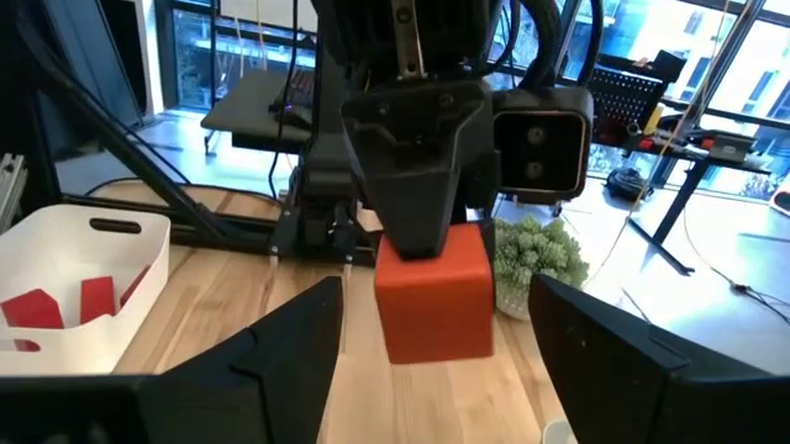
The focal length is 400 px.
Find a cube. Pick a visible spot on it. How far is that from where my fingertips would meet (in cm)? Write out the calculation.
Where the fingertips would meet: at (442, 291), depth ≈ 10.9 cm
Cube: at (431, 296), depth ≈ 10.8 cm
Ahead = object depth − fingertip depth = 10.8 − 10.9 = -0.1 cm
Right of the fingertips ≈ -0.3 cm
Down from the fingertips ≈ 0.1 cm
Straight-line distance = √(ahead² + right² + down²) = √((-0.1)² + (-0.3)² + 0.1²) = 0.3 cm
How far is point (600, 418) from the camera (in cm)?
7.5
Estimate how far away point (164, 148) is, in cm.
279.4
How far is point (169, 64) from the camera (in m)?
3.189
